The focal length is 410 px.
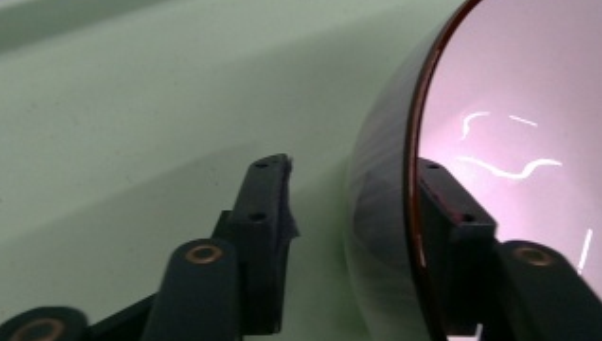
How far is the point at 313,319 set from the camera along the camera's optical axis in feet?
0.401

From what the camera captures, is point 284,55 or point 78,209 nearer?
point 78,209

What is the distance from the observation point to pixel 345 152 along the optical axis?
0.452ft

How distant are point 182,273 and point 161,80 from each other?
0.246 ft

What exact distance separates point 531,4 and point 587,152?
2.15 inches

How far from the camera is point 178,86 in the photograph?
0.122 m

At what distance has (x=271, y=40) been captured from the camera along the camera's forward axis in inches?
5.39

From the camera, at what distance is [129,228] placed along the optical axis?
11.0 centimetres

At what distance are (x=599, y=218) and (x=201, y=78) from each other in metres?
0.126

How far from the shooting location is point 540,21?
0.109 m

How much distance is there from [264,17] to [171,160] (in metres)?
0.058

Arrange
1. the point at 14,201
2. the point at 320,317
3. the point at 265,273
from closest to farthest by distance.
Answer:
the point at 265,273 < the point at 14,201 < the point at 320,317

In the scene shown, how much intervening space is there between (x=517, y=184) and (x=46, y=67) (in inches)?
5.62

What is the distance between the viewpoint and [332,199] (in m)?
0.133

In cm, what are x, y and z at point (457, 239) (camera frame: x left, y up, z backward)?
(-2.7, -1.2, -7.0)

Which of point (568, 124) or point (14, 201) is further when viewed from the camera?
point (568, 124)

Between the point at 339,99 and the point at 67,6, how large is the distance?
0.085m

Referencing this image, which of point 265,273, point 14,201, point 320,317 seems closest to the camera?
point 265,273

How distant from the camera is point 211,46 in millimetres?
129

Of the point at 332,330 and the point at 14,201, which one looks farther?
the point at 332,330

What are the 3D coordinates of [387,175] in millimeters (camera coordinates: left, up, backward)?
(-16, -1, -76)

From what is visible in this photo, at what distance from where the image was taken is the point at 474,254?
0.232ft

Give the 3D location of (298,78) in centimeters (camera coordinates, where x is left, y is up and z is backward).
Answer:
(0.1, 3.1, -13.7)
